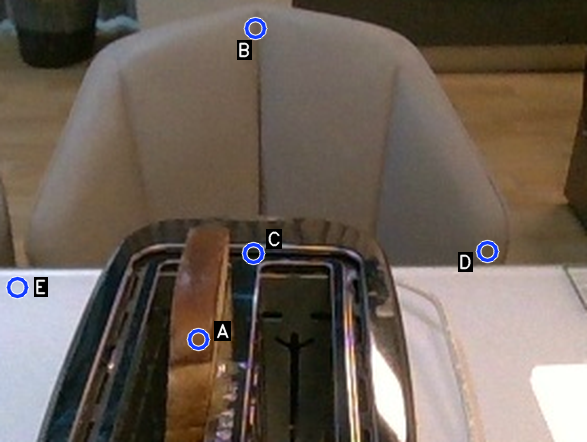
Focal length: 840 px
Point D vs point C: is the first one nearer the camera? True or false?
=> false
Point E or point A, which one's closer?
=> point A
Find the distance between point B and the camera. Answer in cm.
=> roughly 94.8 centimetres
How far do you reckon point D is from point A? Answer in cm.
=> roughly 57.4 centimetres
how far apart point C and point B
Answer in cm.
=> roughly 55.2 centimetres
